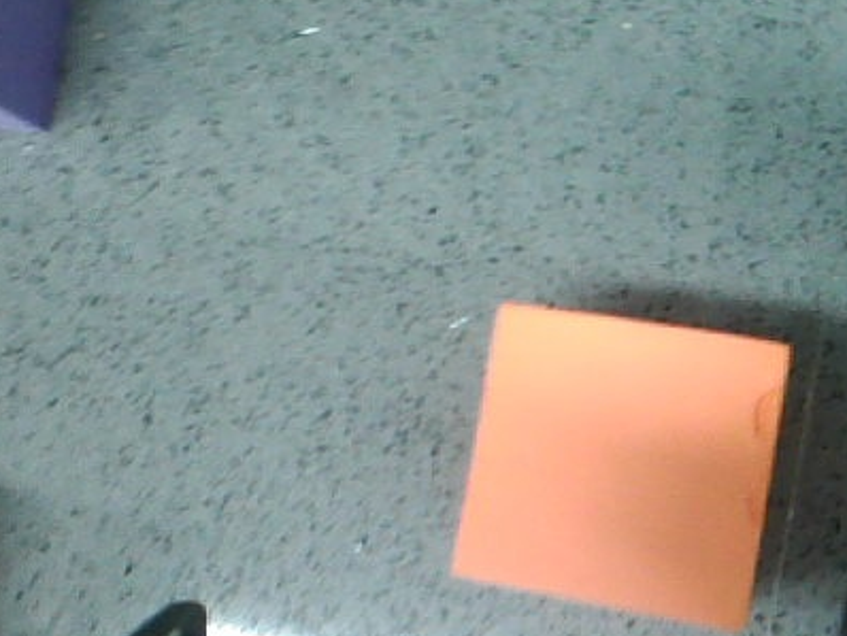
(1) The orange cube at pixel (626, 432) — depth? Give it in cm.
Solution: 21.4 centimeters
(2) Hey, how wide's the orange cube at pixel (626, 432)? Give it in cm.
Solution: 6.0 centimeters
